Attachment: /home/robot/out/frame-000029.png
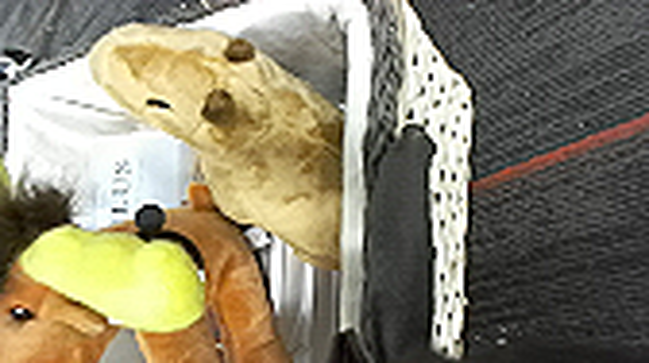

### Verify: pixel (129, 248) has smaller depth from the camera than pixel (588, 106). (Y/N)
Y

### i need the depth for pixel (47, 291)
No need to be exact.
approximately 5 inches

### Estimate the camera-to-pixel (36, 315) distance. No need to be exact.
approximately 6 inches

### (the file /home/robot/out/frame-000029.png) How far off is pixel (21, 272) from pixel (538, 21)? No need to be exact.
approximately 14 inches

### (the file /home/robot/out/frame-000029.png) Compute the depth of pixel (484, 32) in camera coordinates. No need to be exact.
approximately 10 inches

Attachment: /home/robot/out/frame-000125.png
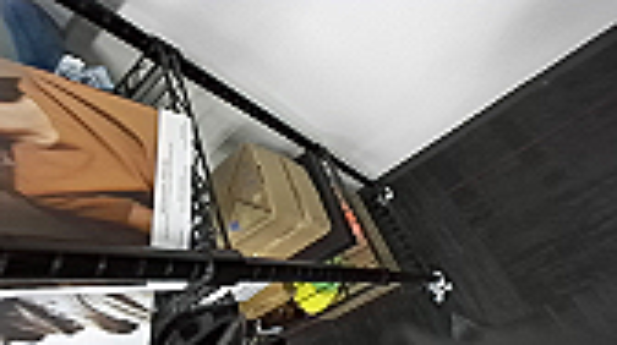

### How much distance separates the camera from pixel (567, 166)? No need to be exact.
approximately 38 inches

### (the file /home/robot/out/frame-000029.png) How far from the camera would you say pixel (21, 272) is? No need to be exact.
approximately 5 inches

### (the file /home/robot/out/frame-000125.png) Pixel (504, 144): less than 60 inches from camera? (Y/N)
Y

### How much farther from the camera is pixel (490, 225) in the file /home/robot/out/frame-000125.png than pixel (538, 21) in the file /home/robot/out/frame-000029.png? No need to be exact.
31 inches

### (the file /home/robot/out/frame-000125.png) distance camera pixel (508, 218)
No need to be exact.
approximately 40 inches

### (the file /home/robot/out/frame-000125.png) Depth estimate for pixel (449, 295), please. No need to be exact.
approximately 41 inches

